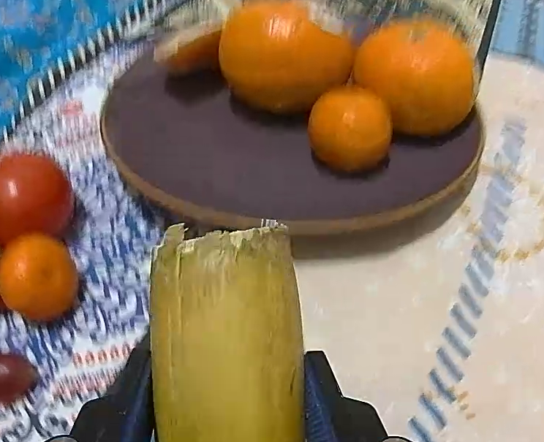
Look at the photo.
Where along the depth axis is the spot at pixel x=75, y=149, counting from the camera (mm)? The depth is 228 mm.
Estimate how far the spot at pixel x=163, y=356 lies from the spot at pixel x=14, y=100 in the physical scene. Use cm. roughly 25.7 cm
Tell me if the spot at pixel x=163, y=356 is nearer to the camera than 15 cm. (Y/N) Y
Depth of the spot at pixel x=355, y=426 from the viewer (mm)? 84 mm, roughly.
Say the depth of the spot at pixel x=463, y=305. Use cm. That's 16.8 cm.
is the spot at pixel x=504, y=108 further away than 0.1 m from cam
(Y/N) Y
